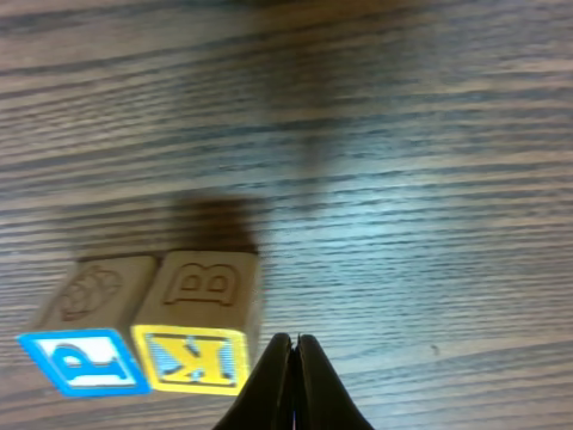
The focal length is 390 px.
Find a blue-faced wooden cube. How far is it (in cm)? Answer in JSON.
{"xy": [76, 344], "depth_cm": 10.5}
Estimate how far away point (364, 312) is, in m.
0.13
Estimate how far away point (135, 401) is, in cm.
17.5
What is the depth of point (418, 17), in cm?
8.2
